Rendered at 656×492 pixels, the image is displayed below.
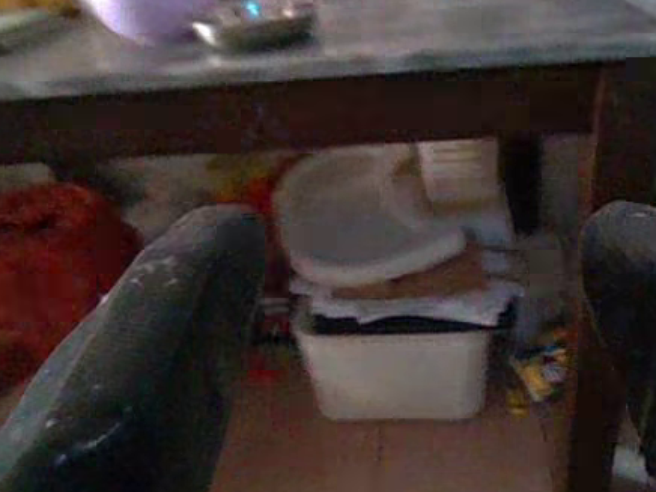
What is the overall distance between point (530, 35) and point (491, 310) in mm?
479

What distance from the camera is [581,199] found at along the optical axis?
59.6 centimetres

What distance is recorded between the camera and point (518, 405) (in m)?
1.02

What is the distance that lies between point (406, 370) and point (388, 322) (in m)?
0.09

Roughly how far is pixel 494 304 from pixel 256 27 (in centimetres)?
54.1

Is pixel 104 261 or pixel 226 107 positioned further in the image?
pixel 104 261

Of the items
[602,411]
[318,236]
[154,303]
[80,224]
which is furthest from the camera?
[318,236]

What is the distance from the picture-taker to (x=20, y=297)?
811 millimetres

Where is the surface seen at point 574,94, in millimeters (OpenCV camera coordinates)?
(217, -134, 512)

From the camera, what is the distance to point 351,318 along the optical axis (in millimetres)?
941

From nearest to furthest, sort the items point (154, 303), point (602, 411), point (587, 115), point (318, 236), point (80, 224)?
1. point (154, 303)
2. point (587, 115)
3. point (602, 411)
4. point (80, 224)
5. point (318, 236)

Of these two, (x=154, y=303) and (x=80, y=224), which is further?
(x=80, y=224)

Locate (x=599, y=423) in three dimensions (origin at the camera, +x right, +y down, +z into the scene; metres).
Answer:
(0.336, 0.220, 0.739)

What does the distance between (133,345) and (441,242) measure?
0.93 meters

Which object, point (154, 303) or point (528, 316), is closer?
point (154, 303)

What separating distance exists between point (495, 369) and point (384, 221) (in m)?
0.33

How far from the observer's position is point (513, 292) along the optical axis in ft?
2.98

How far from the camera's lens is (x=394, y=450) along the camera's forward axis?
1002 millimetres

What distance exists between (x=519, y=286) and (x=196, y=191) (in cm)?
61.5

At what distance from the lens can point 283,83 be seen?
0.54m

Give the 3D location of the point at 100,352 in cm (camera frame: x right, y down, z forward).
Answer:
(-2.3, 1.1, 6.4)

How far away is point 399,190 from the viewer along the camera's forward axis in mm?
1135

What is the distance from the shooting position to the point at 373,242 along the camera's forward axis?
1.01m
